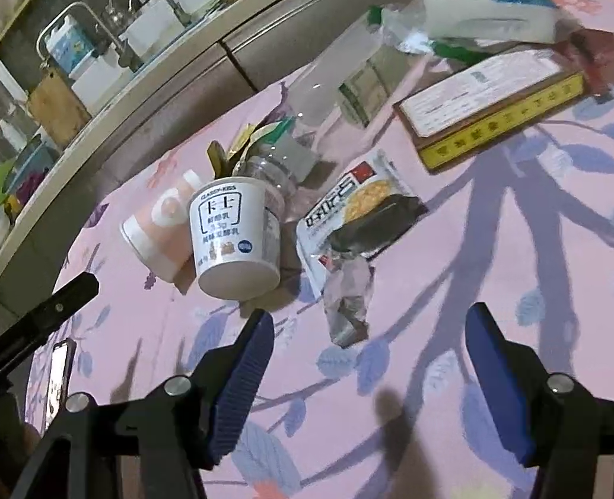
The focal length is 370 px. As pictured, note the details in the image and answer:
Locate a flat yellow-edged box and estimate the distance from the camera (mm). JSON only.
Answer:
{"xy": [489, 103], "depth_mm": 179}

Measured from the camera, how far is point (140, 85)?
604 millimetres

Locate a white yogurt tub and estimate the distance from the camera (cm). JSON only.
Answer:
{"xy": [235, 233], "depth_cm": 20.8}

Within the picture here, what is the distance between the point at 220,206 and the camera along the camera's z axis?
8.51 inches

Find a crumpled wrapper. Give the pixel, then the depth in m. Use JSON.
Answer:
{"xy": [346, 299], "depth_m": 0.187}

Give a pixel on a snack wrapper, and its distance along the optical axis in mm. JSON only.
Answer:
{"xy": [359, 214], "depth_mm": 190}

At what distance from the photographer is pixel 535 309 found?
0.13 m

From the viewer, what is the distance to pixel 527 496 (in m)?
0.10

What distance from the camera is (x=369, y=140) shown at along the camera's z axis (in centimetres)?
26.4

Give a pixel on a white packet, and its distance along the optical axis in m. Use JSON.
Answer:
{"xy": [483, 16], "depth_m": 0.179}

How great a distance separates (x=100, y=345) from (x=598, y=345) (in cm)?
43.0

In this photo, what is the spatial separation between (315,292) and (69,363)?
38.1cm

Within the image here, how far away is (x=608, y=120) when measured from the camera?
0.15m

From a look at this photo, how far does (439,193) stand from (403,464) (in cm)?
14.7

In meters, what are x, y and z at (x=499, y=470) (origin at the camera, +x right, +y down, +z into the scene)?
(0.071, 0.090, 0.111)

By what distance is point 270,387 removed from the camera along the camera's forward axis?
20.0 centimetres

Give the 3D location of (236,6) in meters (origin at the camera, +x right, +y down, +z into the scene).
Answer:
(-0.143, -0.423, 0.541)

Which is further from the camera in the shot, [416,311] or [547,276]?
[416,311]

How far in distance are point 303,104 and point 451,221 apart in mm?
133

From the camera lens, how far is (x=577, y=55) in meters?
0.16

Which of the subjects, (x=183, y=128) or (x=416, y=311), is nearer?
(x=416, y=311)

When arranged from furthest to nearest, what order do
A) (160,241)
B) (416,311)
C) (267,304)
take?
(160,241) → (267,304) → (416,311)

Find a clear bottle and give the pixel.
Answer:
(317,98)
